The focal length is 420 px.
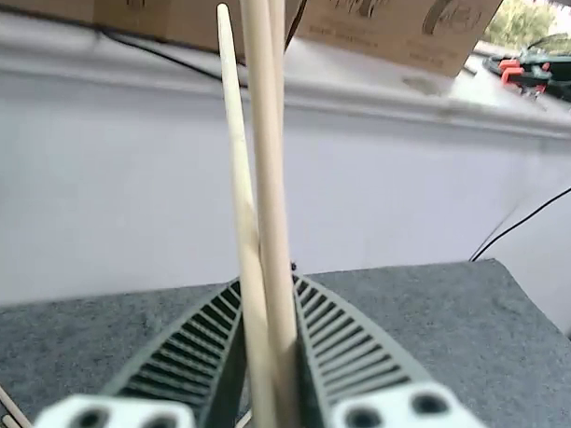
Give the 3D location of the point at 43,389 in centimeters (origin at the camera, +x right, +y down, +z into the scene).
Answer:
(-20.1, 14.6, 35.2)

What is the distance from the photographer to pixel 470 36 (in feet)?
1.326

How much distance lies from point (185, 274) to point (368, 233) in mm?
226

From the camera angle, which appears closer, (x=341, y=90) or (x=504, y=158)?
(x=341, y=90)

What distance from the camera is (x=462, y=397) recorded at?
0.454 meters

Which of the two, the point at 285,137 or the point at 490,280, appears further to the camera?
the point at 490,280

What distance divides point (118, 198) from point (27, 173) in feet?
0.226

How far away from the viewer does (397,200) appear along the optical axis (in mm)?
502

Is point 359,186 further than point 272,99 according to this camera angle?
Yes

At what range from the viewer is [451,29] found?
394 millimetres

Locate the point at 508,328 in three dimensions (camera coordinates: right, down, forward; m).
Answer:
(0.295, 0.152, 0.559)

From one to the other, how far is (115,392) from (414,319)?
498 mm

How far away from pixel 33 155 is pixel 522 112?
44.3cm

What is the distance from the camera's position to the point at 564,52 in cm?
51.2

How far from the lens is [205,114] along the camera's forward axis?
34.0cm

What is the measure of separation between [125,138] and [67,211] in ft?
0.281

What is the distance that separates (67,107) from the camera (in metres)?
0.300

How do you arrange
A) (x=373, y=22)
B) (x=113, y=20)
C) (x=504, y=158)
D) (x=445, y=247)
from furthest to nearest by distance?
(x=445, y=247) > (x=504, y=158) > (x=373, y=22) > (x=113, y=20)

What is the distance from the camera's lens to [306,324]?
10.4cm

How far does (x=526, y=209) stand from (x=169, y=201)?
51.3 cm

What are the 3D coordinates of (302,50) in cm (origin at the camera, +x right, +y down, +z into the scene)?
(1.4, -13.6, 35.2)

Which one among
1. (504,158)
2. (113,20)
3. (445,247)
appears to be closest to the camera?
(113,20)

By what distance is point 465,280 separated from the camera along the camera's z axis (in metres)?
0.618
